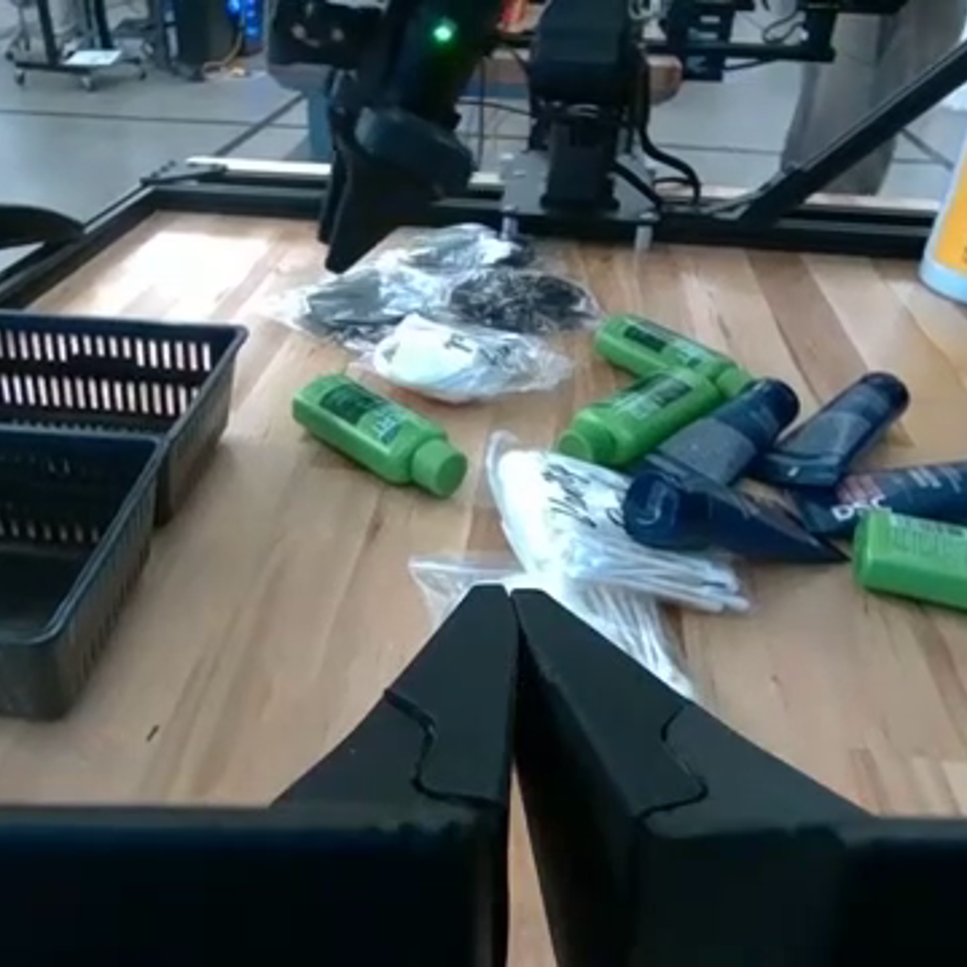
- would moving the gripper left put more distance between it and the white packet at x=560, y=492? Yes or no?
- Yes
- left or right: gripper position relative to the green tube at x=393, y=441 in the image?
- Right
